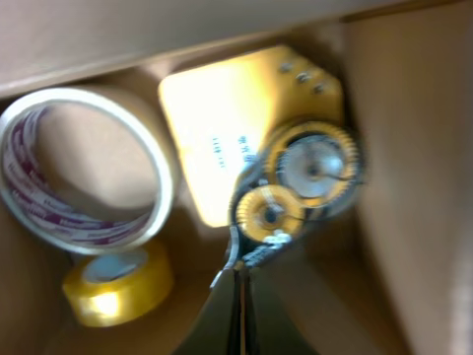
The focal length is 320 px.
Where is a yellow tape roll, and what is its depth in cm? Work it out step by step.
Pixel: (118, 285)
Edge pixels: (69, 301), (171, 272)
Span in the image = sqrt((171 - 69)**2 + (301 - 272)**2) = 106 px
Actual span ~ 5.2 cm
Distance from the camera = focal length * actual span / span in the image = 320 * 5.2 / 106 = 15.7 cm
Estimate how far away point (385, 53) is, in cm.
10.5
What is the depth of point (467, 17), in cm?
6.4
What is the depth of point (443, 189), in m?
0.084
